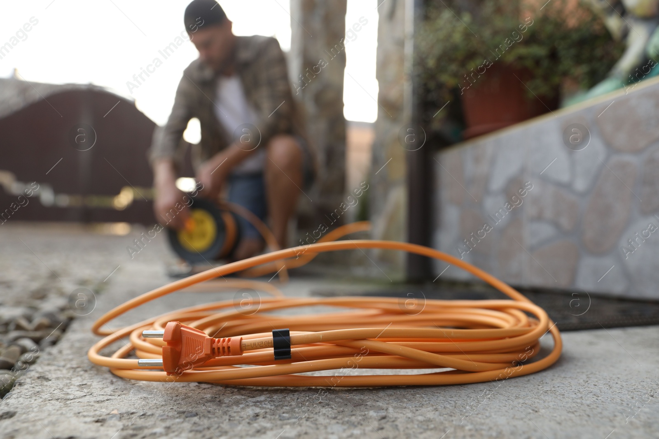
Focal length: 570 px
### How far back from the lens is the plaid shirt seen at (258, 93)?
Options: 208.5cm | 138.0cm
208.5cm

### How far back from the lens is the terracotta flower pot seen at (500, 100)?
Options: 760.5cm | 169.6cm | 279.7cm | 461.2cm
169.6cm

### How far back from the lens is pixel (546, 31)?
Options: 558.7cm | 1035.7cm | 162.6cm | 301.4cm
162.6cm

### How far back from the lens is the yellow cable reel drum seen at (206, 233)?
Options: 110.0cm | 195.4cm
195.4cm

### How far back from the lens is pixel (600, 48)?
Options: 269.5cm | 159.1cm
159.1cm

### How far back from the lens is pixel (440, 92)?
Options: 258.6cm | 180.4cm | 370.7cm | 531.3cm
180.4cm

